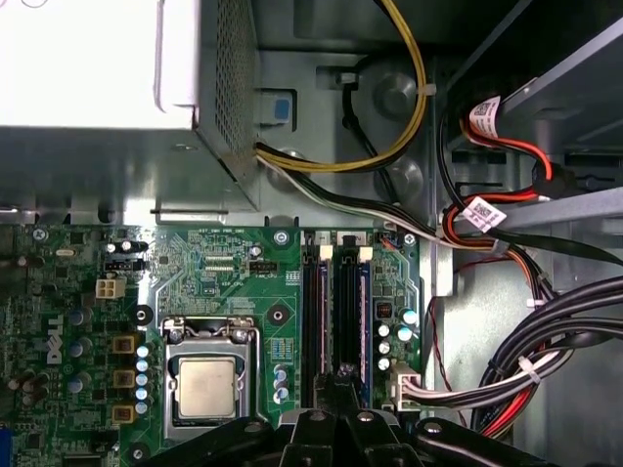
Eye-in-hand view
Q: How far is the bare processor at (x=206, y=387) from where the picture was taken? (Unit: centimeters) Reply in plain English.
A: The distance from the camera to the bare processor at (x=206, y=387) is 20.7 cm.
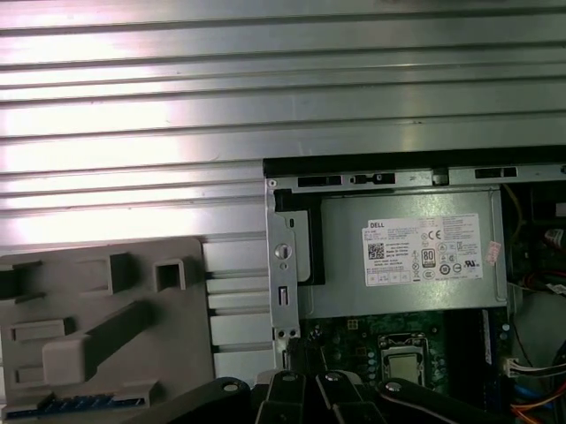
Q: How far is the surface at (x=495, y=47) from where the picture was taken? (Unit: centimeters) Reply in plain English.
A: The distance from the camera to the surface at (x=495, y=47) is 39.2 cm.
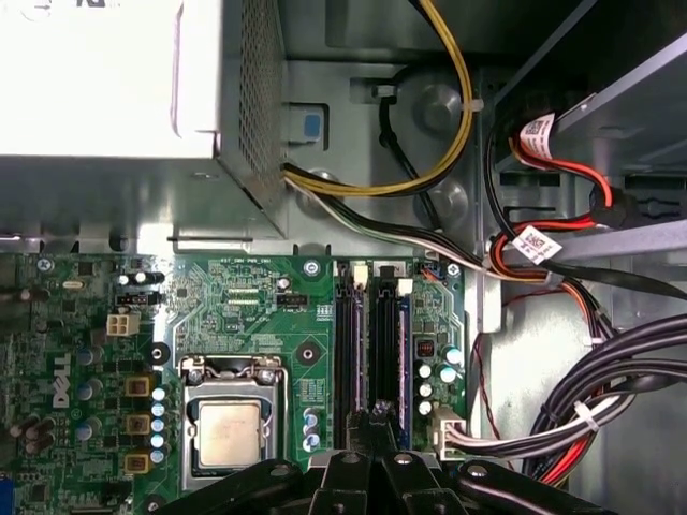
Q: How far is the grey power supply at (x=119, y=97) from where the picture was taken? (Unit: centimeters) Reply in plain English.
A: The distance from the camera to the grey power supply at (x=119, y=97) is 7.5 cm.
